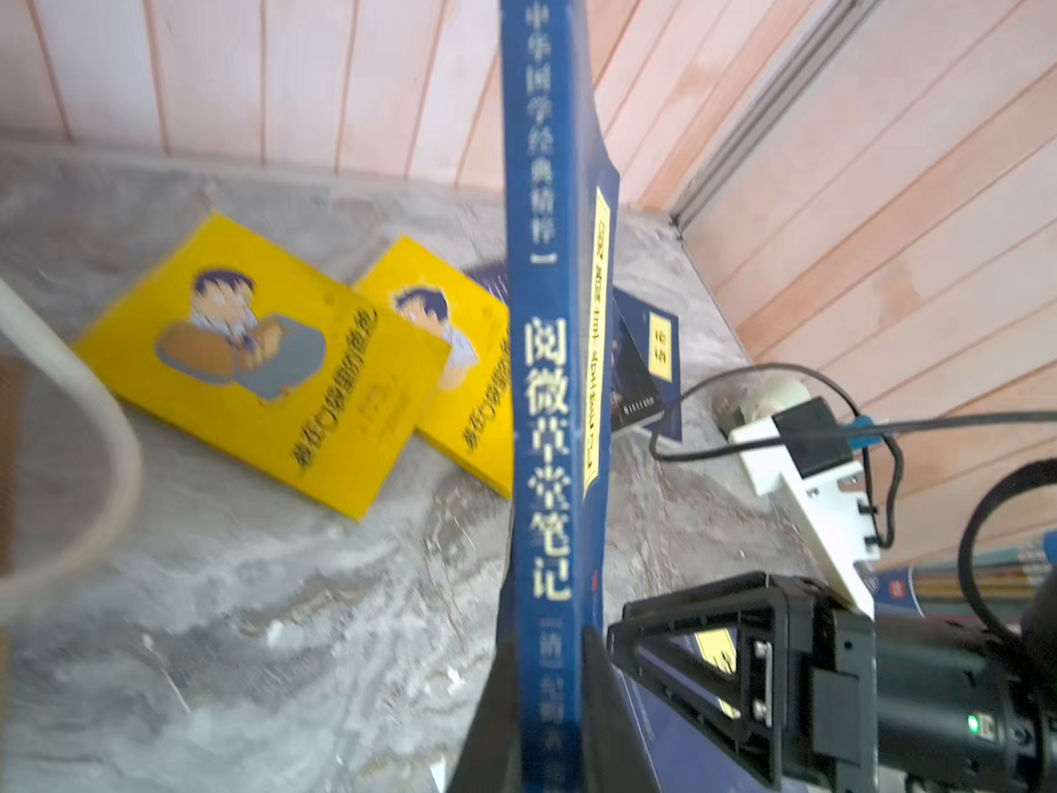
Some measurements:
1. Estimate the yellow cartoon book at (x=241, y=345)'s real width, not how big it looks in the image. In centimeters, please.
14.3
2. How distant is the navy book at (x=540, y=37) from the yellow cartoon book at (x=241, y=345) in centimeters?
36.9
